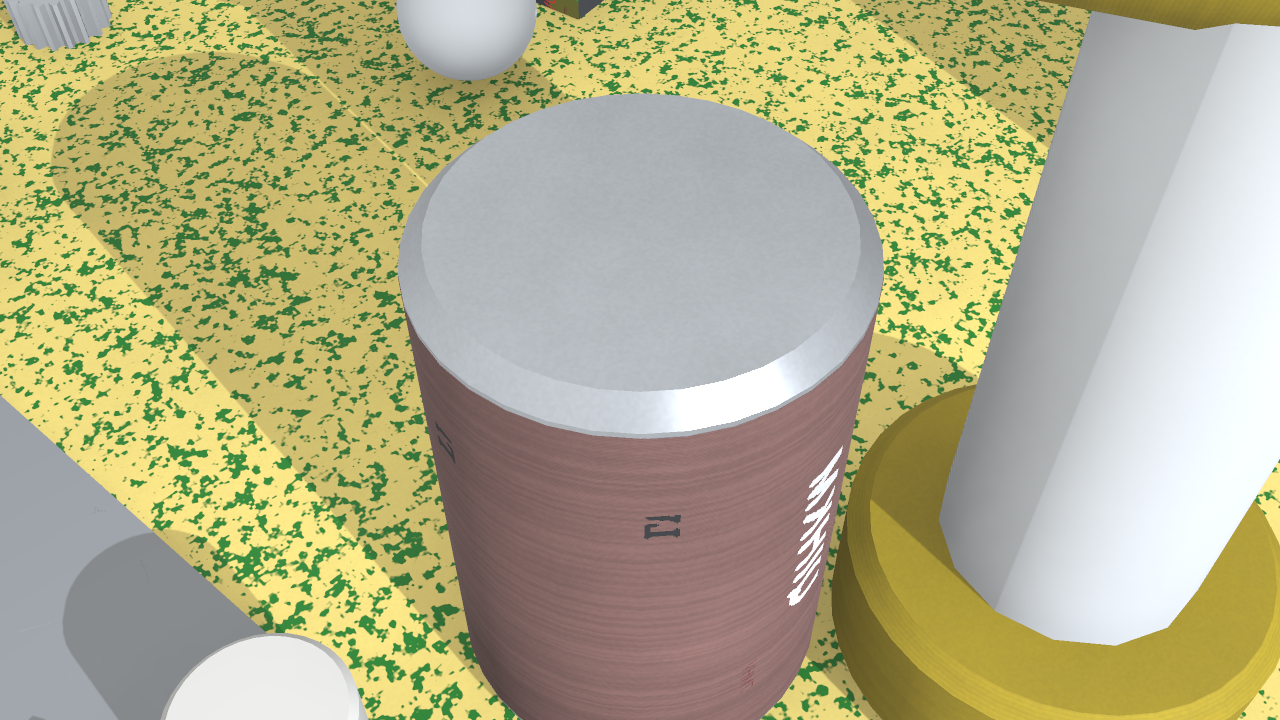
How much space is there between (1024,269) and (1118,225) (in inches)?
1.04

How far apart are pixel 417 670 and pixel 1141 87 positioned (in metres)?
0.181

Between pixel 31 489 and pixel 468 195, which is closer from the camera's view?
pixel 468 195

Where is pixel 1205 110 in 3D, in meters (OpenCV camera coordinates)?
(0.066, -0.029, 0.146)

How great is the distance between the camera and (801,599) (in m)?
0.225

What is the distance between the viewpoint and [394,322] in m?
0.327

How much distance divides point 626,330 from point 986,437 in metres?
0.074

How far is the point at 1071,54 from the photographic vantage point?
1.338ft

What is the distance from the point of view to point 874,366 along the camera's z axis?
1.041 feet

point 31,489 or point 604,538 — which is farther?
point 31,489

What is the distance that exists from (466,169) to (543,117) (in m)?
0.018

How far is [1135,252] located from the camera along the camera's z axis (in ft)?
0.539

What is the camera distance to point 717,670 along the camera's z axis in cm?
22.1

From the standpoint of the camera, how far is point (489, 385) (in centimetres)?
17.2

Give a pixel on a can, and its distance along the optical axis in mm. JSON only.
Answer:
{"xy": [640, 398], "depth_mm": 167}

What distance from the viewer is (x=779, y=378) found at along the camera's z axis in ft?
0.561

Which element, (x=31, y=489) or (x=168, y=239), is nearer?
(x=31, y=489)

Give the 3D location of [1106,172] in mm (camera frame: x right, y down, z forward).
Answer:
(61, -24, 163)
